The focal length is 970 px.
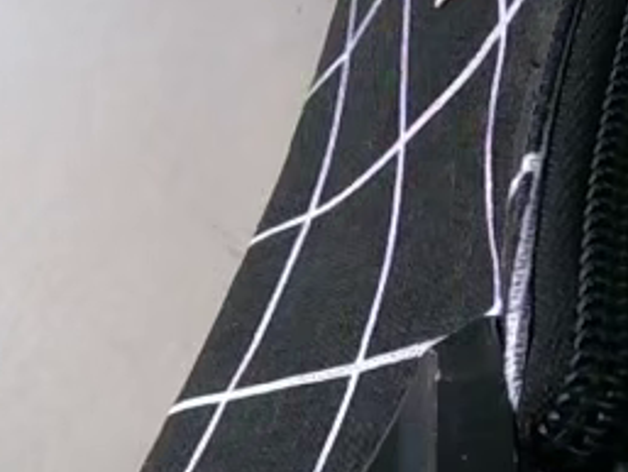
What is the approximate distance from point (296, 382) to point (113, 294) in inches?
2.70

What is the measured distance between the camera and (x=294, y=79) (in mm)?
259

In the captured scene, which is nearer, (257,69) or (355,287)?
(355,287)

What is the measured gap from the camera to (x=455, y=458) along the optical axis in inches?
2.69

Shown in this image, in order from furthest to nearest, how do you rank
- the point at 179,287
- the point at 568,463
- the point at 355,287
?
the point at 179,287
the point at 355,287
the point at 568,463

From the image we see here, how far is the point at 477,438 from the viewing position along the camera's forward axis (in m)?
0.070

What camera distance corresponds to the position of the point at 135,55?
0.870ft

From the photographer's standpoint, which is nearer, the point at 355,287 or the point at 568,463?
the point at 568,463

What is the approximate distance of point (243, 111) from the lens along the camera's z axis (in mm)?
251

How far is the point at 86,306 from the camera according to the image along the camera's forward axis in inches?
8.24

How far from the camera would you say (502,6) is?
133 millimetres

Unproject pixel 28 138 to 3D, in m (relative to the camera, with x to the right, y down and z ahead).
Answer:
(-0.067, -0.023, 0.243)

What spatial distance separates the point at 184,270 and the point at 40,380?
3.8cm

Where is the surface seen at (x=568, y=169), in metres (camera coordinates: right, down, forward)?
(0.022, -0.006, 0.081)

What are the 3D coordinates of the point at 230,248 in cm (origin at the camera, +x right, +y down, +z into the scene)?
(-1.8, 0.3, 21.9)

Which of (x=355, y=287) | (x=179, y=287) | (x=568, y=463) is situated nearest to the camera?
(x=568, y=463)

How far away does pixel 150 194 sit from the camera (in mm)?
231

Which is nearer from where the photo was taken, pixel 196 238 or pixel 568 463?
pixel 568 463

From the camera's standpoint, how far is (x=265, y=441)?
154 mm

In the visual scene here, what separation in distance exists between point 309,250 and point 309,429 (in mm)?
50

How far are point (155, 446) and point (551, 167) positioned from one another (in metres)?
0.123

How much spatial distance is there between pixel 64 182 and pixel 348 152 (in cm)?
7.6

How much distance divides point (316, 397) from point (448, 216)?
0.036 metres
